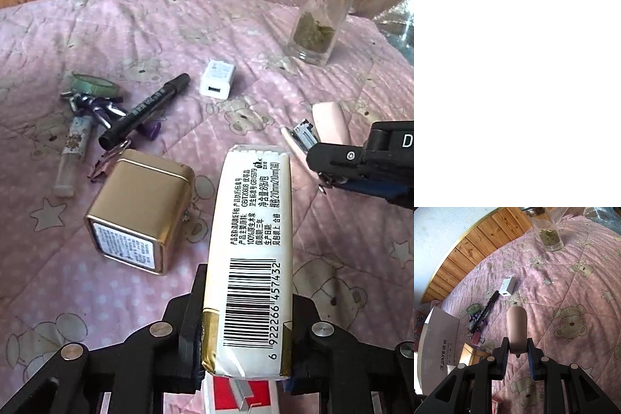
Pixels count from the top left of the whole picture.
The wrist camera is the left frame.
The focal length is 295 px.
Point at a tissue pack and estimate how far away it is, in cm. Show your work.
Location: (252, 243)
Opposite edges: (208, 262), (292, 265)
Apparent size = sqrt((292 - 208)^2 + (265 - 262)^2) = 84 px
True size: about 2.3 cm
Distance = focal length * true size / apparent size = 295 * 2.3 / 84 = 8.1 cm
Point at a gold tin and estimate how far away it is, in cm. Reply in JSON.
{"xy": [140, 210], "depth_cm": 14.2}
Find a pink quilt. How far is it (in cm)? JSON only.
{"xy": [18, 253], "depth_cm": 14.8}
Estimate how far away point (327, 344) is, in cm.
7.0
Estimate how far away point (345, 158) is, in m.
0.157
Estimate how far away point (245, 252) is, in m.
0.081
